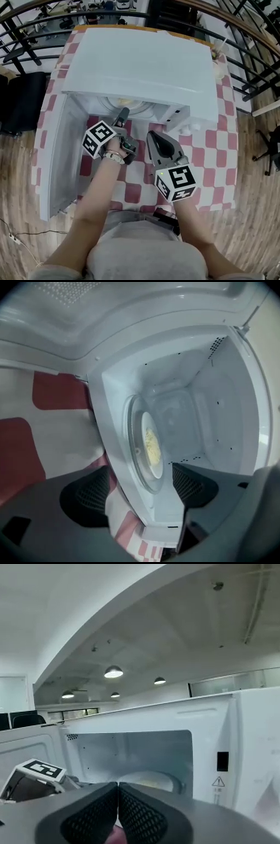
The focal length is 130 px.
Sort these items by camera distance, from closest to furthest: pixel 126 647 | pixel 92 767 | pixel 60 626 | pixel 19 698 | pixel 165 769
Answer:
pixel 92 767
pixel 165 769
pixel 60 626
pixel 19 698
pixel 126 647

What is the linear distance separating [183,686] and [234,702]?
6.526m

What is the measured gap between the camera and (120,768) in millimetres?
425

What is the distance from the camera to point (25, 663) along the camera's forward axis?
2469 mm

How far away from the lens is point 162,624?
3593mm

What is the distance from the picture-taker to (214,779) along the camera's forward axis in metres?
0.119

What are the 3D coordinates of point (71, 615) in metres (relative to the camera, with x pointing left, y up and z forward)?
(0.961, 1.355, 1.599)

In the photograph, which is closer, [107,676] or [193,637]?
[107,676]

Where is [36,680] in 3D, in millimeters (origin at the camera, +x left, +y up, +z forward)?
(2443, 647, 2517)

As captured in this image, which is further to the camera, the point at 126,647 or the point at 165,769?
the point at 126,647

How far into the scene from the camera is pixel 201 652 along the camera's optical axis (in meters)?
5.355

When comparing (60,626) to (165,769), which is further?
(60,626)

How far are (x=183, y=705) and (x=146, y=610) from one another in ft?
12.029

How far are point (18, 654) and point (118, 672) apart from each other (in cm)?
266.9

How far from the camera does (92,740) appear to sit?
0.368 meters

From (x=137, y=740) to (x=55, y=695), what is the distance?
20.163 ft

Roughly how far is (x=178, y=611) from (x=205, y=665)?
2.934 m

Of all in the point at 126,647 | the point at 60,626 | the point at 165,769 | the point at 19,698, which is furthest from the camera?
the point at 126,647

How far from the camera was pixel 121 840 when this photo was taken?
17.0 cm

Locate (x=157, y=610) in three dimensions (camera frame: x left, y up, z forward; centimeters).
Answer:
(-49.6, 238.0, 301.8)

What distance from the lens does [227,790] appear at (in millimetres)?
107

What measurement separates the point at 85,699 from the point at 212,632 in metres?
5.979

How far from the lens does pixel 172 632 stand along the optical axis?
4021mm
